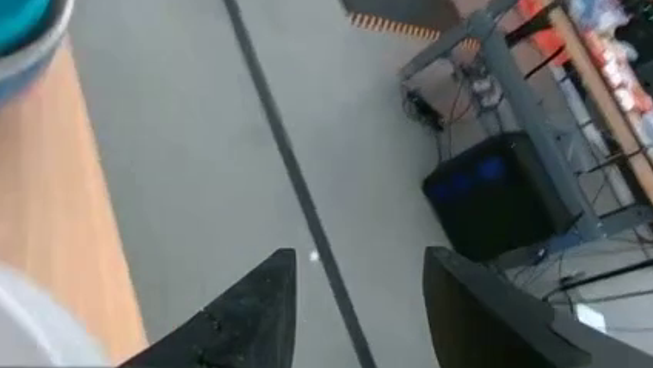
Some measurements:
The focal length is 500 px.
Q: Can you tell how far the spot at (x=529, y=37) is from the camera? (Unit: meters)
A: ~2.68 m
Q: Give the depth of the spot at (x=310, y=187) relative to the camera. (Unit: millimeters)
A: ~1913 mm
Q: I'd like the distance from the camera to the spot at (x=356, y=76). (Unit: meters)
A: ~2.44 m
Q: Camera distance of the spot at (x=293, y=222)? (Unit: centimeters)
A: ~179 cm
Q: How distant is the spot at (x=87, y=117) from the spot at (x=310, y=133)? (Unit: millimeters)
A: ~1731 mm
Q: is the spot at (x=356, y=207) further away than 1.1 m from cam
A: Yes
